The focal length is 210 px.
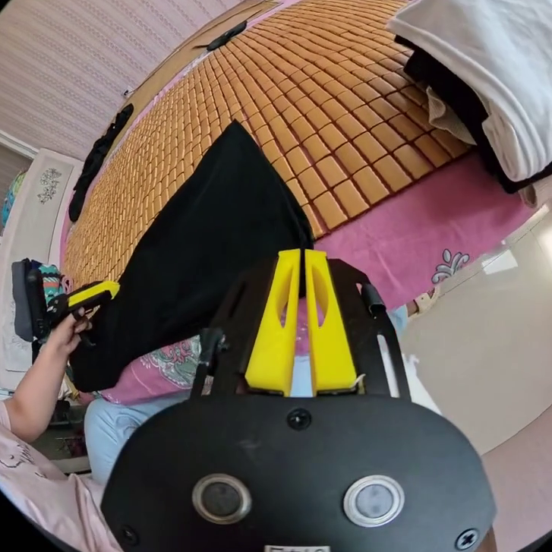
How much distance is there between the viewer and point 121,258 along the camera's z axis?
1.446 ft

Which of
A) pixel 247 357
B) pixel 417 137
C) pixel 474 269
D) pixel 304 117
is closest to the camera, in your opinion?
pixel 247 357

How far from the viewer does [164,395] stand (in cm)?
37.3

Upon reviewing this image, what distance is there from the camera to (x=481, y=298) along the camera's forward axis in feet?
1.363

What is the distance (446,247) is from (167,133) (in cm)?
64.4

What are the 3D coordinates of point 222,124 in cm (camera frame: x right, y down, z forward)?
(-10.5, -26.9, 31.5)

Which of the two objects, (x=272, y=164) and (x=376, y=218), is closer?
(x=376, y=218)

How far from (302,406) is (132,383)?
48.7 cm

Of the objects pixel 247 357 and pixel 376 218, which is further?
pixel 376 218

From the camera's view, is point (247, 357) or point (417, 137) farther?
point (417, 137)

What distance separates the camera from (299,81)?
245 millimetres

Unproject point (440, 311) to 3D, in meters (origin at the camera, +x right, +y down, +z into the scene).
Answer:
(0.452, 0.114, 0.477)

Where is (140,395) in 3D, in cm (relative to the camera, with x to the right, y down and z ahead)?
(-30.9, 27.5, 39.2)

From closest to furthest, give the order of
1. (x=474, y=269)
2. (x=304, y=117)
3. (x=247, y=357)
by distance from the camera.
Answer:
(x=247, y=357)
(x=304, y=117)
(x=474, y=269)

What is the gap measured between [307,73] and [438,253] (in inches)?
13.27

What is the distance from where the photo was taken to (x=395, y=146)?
168 millimetres

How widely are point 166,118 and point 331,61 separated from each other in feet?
1.674

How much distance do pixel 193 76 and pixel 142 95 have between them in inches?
28.56

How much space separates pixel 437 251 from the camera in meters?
0.159

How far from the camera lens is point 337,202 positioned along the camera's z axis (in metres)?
0.199

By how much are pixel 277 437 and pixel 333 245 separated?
0.589ft

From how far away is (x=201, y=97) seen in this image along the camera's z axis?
1.299 ft

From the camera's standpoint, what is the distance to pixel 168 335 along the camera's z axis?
0.295m
